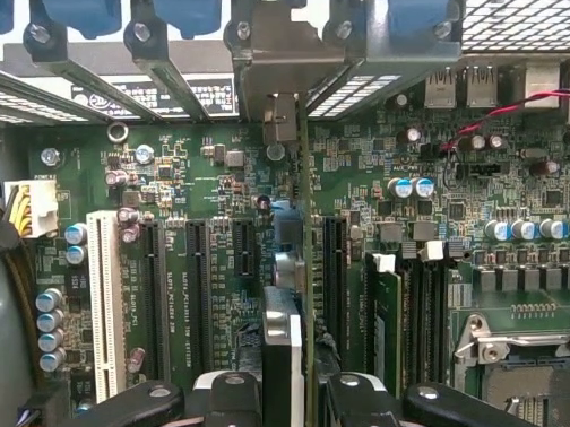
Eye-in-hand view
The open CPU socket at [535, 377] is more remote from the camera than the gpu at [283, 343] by 3 inches.
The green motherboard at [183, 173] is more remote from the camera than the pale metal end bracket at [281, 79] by 4 inches.
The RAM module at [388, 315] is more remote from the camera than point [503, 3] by 3 inches.
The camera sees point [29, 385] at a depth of 8 inches.
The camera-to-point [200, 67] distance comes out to 8 inches.
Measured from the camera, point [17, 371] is 7 inches away.
